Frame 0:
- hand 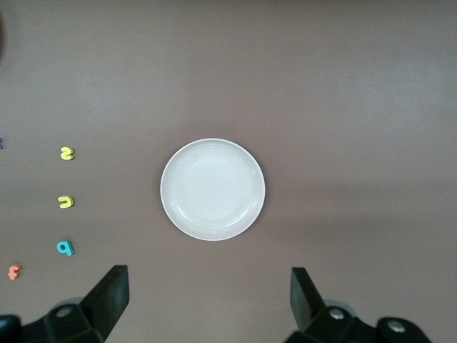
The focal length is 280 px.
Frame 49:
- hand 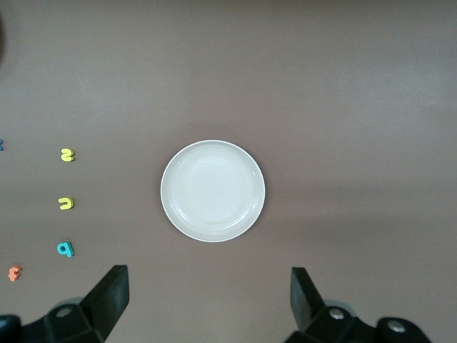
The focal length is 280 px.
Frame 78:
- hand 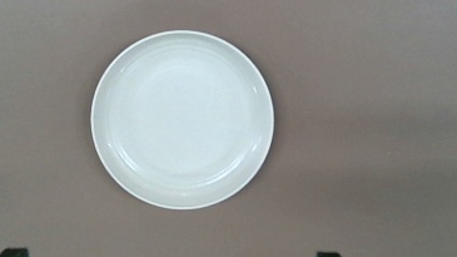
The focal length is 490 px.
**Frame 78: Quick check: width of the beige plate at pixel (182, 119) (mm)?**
200

